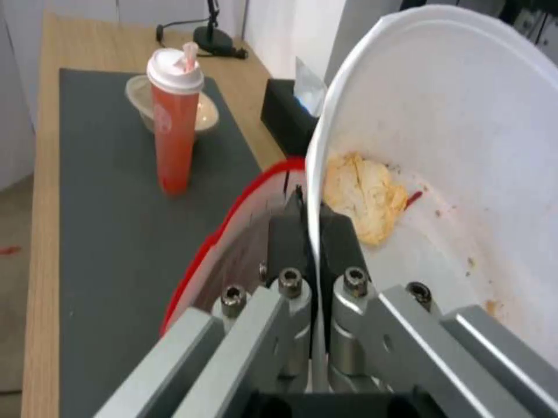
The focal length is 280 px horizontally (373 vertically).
> How far off is the point at (341,162) from whoever took this picture?
0.194 m
> Is the point at (493,281) more than 0.1 m from where the picture was taken? Write 1 for yes and 0 for no.
1
> Given 0.2 m, is the point at (140,326) nearer the camera than that? Write 1 for yes and 0 for no.
0
